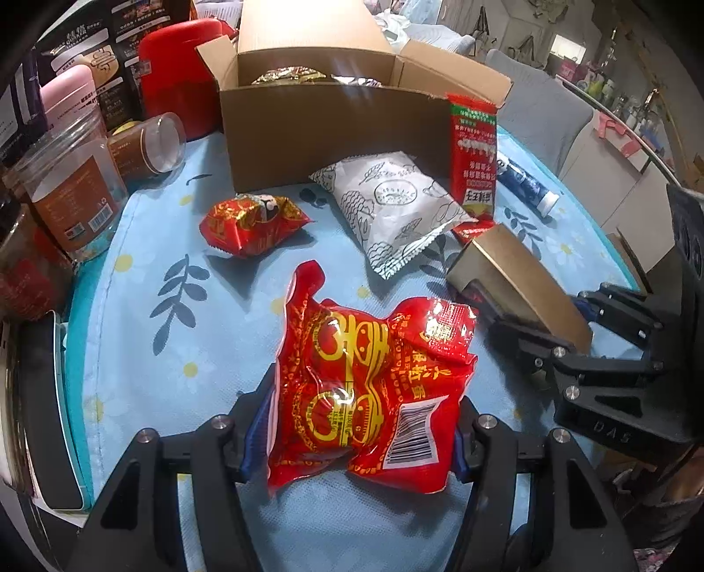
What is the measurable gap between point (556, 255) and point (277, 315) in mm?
258

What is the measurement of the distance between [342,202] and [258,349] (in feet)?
0.358

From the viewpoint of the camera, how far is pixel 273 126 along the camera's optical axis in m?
0.150

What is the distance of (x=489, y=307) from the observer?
0.468 feet

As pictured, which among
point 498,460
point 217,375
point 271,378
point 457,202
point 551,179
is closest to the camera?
point 498,460

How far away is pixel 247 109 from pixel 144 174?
0.434ft

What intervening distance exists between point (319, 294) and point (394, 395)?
0.246ft

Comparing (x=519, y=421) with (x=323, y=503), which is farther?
(x=519, y=421)

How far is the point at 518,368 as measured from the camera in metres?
0.144

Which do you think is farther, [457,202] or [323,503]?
[457,202]

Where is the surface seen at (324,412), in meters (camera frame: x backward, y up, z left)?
(-0.091, -0.041, 0.009)

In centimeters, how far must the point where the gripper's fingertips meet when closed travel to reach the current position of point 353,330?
3.5

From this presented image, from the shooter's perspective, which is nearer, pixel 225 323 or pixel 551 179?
pixel 225 323

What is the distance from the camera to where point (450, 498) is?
0.102 meters

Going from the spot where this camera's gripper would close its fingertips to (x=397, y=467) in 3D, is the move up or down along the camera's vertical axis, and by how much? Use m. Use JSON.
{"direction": "down", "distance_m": 0.026}

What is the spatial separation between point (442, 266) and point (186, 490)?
0.203m

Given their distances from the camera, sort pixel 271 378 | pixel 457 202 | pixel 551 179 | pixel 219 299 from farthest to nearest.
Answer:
pixel 551 179, pixel 457 202, pixel 219 299, pixel 271 378

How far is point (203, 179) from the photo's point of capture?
198 millimetres

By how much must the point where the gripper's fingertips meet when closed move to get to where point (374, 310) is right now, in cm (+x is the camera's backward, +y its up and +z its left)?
(-2.3, 2.8, -1.4)

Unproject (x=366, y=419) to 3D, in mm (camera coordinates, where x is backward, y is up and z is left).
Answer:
(-93, -45, -6)

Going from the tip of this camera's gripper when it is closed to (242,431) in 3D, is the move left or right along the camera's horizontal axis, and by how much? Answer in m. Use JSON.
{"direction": "left", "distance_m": 0.034}

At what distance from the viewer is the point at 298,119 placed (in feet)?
0.493

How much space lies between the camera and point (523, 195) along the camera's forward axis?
9.73 inches

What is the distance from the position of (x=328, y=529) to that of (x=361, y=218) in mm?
173

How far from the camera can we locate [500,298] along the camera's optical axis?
0.136 meters

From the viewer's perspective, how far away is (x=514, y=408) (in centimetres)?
13.0

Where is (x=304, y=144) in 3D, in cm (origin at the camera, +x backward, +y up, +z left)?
(-17.0, 11.1, 3.3)
